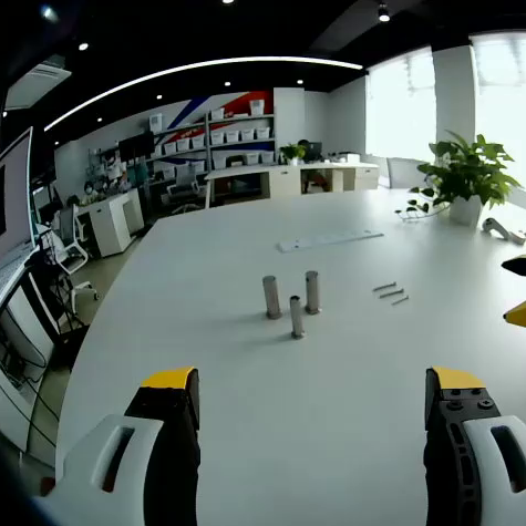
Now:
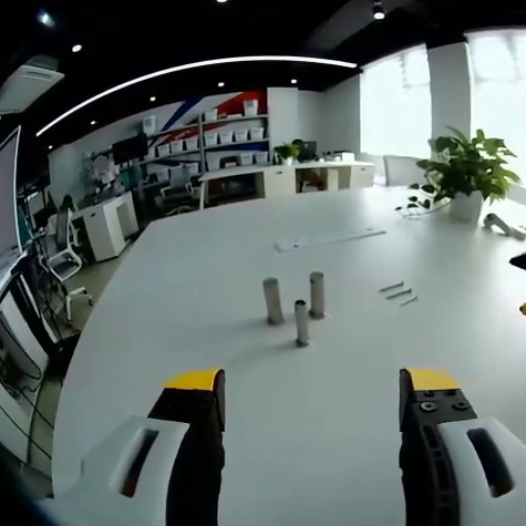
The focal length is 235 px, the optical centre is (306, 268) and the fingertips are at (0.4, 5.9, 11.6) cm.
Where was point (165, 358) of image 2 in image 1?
[166, 349]
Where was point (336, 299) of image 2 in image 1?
[330, 297]
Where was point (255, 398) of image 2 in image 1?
[250, 386]
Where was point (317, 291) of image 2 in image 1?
[312, 289]
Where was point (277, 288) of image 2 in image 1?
[275, 285]
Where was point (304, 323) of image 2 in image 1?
[298, 318]
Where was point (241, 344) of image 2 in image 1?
[240, 338]
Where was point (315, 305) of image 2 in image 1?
[310, 301]
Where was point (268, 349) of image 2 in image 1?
[265, 342]
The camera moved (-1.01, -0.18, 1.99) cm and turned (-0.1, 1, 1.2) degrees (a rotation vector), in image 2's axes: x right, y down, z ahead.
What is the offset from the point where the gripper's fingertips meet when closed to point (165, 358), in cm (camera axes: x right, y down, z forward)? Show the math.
In image 1: (166, 349)
Lens distortion: too large to triangulate
Depth by eye ~ 25.3 cm
Right of the camera ~ -18.6 cm
Down from the camera ~ 11.9 cm
From the fingertips = (right, down, depth) - fingertips = (-18.6, 11.9, 25.3) - (0.4, 5.9, 11.6) = (-19.0, 6.0, 13.7) cm
Between the fingers? no
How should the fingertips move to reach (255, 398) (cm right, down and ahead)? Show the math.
In image 1: (250, 386)
Lens distortion: too large to triangulate
Depth by eye ~ 21.5 cm
Right of the camera ~ -5.3 cm
Down from the camera ~ 13.6 cm
From the fingertips = (right, down, depth) - fingertips = (-5.3, 13.6, 21.5) - (0.4, 5.9, 11.6) = (-5.7, 7.7, 9.9) cm
Between the fingers? no
